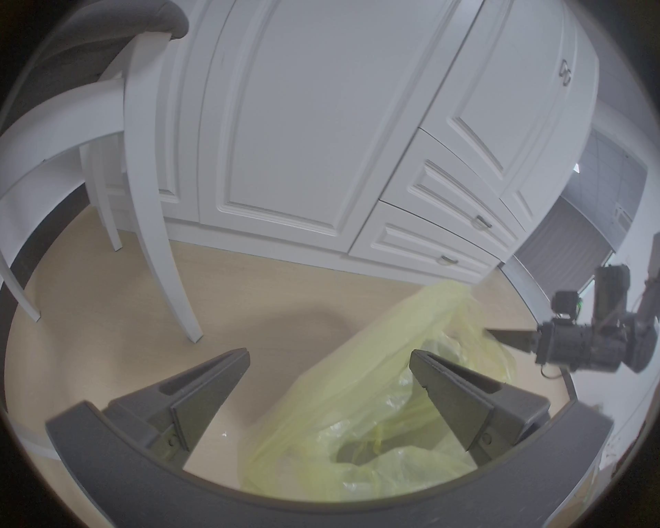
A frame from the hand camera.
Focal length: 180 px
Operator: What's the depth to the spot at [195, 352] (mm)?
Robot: Approximately 262 millimeters.
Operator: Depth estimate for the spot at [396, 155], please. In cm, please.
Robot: Close to 32.4 centimeters.
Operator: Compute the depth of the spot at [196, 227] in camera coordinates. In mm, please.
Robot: Roughly 386 millimeters.
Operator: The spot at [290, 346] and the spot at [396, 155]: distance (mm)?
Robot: Estimated: 459 millimeters.
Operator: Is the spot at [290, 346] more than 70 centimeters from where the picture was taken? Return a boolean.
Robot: False
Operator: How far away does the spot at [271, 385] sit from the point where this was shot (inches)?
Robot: Its depth is about 11.1 inches.
